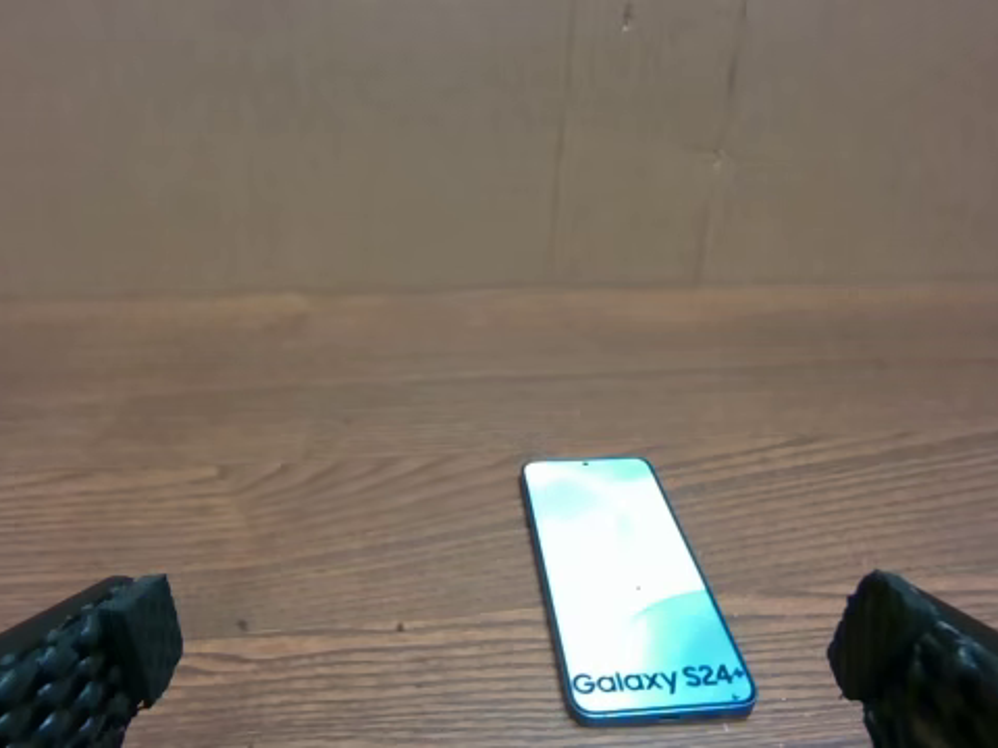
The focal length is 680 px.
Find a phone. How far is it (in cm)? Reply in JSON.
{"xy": [653, 665], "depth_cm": 27.4}
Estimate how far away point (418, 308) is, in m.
0.582
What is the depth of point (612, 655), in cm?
27.9
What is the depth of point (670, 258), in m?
0.640
